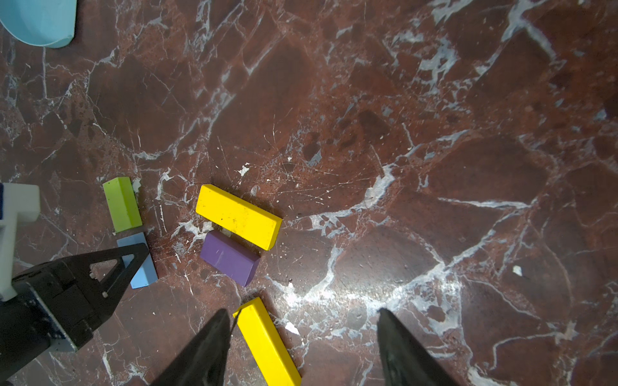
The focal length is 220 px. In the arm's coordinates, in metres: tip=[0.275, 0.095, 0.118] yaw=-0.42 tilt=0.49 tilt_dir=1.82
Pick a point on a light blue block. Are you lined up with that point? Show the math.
Light blue block: at (145, 278)
Going straight down, the gripper lands at: (342, 240)
Error right in the picture ≈ -0.233 m
Error up in the picture ≈ -0.060 m
Picture right, in the arm's axes = (cos(yaw), sin(yaw)) = (cos(-0.42), sin(-0.42)) = (0.913, -0.408)
Picture up, in the arm's axes = (-sin(yaw), cos(yaw)) = (0.408, 0.913)
Move = error right × picture right + error up × picture up = -0.233 × (0.913, -0.408) + (-0.060) × (0.408, 0.913) = (-0.237, 0.040) m
New position = tip + move = (0.275, 0.095) + (-0.237, 0.040) = (0.038, 0.135) m
Length of the move = √((-0.237)² + 0.040²) = 0.240 m
Lined up (within 0.02 m)? 0.240 ≥ 0.02, so no
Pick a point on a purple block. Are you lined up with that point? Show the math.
Purple block: at (224, 253)
Going straight down, the gripper lands at: (342, 240)
Error right in the picture ≈ -0.119 m
Error up in the picture ≈ -0.020 m
Picture right, in the arm's axes = (cos(yaw), sin(yaw)) = (cos(-0.42), sin(-0.42)) = (0.913, -0.408)
Picture up, in the arm's axes = (-sin(yaw), cos(yaw)) = (0.408, 0.913)
Move = error right × picture right + error up × picture up = -0.119 × (0.913, -0.408) + (-0.020) × (0.408, 0.913) = (-0.117, 0.030) m
New position = tip + move = (0.275, 0.095) + (-0.117, 0.030) = (0.158, 0.125) m
Length of the move = √((-0.117)² + 0.030²) = 0.121 m
Lined up (within 0.02 m)? 0.121 ≥ 0.02, so no
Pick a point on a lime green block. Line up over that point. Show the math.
Lime green block: at (119, 189)
Going straight down, the gripper lands at: (342, 240)
Error right in the picture ≈ -0.266 m
Error up in the picture ≈ 0.039 m
Picture right, in the arm's axes = (cos(yaw), sin(yaw)) = (cos(-0.42), sin(-0.42)) = (0.913, -0.408)
Picture up, in the arm's axes = (-sin(yaw), cos(yaw)) = (0.408, 0.913)
Move = error right × picture right + error up × picture up = -0.266 × (0.913, -0.408) + 0.039 × (0.408, 0.913) = (-0.227, 0.144) m
New position = tip + move = (0.275, 0.095) + (-0.227, 0.144) = (0.048, 0.239) m
Length of the move = √((-0.227)² + 0.144²) = 0.269 m
Lined up to begin with (within 0.02 m)? 0.269 ≥ 0.02, so no
